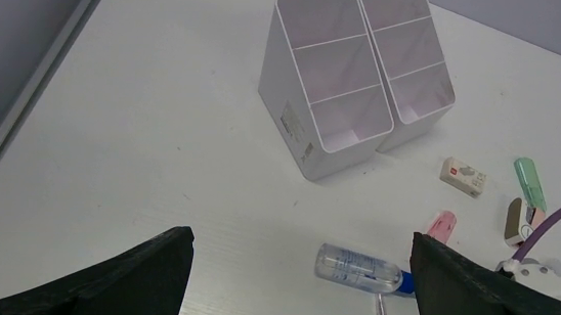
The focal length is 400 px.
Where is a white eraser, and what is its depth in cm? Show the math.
Location: (457, 173)
Edge pixels: (444, 166), (482, 187)
Size in the image = √((482 − 444)² + (187 − 166)²) = 43 px
True size ≈ 5.7 cm
Depth = focal length × true size / size in the image = 400 × 5.7 / 43 = 53.0 cm
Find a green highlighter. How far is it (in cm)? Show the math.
Location: (525, 168)
Edge pixels: (522, 157), (537, 208)
Size in the image = √((537 − 522)² + (208 − 157)²) = 53 px
True size ≈ 7.6 cm
Depth = focal length × true size / size in the image = 400 × 7.6 / 53 = 57.4 cm
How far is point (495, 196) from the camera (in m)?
0.535
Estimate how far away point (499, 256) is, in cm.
49.8
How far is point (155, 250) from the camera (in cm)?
11.9
